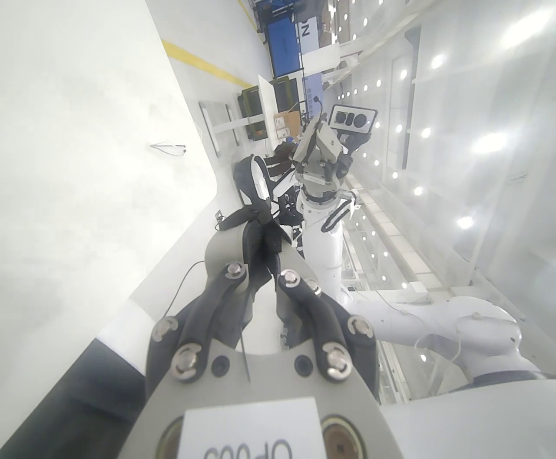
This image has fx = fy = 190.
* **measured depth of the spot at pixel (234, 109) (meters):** 2.58
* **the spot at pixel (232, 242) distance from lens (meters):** 0.11
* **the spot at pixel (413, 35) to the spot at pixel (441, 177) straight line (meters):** 3.47
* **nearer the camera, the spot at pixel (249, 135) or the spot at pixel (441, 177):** spot at pixel (249, 135)
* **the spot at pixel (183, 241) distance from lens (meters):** 1.35
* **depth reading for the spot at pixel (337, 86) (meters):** 6.19
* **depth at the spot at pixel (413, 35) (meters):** 4.66
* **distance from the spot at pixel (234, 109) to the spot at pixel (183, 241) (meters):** 2.08
